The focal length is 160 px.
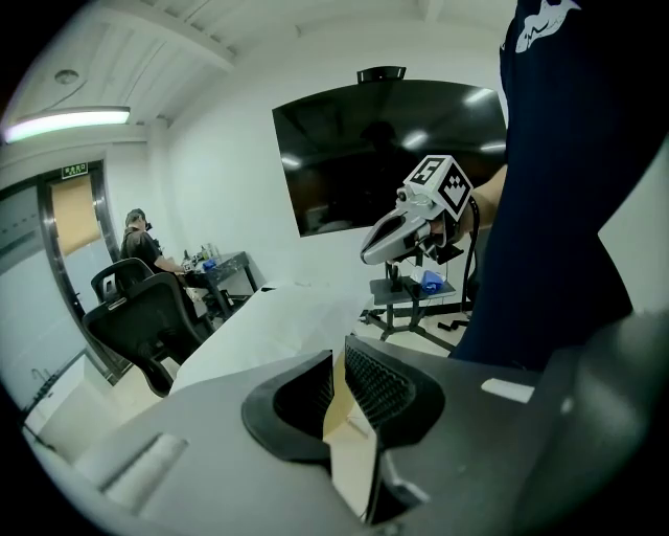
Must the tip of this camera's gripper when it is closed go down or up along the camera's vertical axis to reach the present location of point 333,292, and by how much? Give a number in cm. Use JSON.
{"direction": "down", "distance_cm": 4.0}

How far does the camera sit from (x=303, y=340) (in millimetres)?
308

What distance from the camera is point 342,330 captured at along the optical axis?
37.6cm

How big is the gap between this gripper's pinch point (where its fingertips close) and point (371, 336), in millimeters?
1349

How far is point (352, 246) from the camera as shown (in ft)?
4.161

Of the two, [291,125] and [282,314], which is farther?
[291,125]

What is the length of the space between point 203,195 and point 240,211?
0.594 m

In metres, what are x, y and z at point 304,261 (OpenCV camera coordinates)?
(-0.291, -0.015, 1.401)

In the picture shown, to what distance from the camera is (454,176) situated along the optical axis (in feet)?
0.530

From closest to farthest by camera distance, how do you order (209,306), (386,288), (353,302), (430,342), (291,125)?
(353,302)
(291,125)
(386,288)
(430,342)
(209,306)

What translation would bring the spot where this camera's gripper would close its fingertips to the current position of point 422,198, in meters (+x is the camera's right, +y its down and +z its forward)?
(0.116, -0.146, 0.092)

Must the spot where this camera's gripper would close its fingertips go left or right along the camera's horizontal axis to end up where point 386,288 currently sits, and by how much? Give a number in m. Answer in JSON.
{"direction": "right", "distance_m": 0.279}

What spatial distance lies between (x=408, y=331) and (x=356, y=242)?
2.920ft

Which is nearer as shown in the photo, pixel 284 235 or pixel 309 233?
pixel 309 233

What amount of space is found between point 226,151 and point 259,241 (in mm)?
940

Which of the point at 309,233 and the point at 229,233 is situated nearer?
the point at 309,233

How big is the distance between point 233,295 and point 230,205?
3.302 feet

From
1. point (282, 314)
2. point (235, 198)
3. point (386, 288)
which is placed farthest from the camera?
point (235, 198)

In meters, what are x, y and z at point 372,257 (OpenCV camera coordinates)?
(0.048, -0.008, 0.209)

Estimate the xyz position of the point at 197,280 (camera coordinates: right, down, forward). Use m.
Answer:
(-1.217, 0.150, 1.103)

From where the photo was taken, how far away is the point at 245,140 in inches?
41.50

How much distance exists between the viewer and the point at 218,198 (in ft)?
4.303

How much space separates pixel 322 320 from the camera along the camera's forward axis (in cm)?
37.4

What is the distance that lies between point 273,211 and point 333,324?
3.930 feet

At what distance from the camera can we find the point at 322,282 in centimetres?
145.2

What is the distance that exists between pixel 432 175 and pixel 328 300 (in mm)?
383

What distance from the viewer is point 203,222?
146.1 cm
